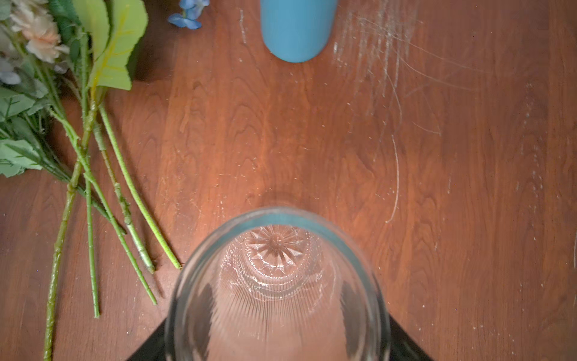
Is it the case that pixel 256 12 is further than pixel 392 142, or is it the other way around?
pixel 256 12

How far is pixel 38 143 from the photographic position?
0.913 feet

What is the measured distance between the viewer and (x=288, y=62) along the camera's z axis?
0.302 meters

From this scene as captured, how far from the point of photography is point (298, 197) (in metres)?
0.286

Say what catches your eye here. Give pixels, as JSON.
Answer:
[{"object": "clear ribbed glass vase", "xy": [278, 281]}]

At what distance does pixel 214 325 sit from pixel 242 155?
0.218 metres

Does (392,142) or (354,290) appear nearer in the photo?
(354,290)

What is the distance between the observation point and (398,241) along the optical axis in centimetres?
27.7

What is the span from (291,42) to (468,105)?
0.264 m

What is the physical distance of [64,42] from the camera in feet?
0.970

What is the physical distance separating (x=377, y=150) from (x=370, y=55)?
0.435ft

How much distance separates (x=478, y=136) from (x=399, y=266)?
0.669 ft

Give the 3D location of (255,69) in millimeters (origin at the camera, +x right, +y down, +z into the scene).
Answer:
(-31, -149, 303)

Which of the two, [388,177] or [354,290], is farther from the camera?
[388,177]

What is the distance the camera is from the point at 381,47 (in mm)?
298

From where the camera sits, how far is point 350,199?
283 mm

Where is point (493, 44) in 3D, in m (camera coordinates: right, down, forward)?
(0.314, -0.178, 0.292)

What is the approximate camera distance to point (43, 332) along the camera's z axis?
0.934 feet
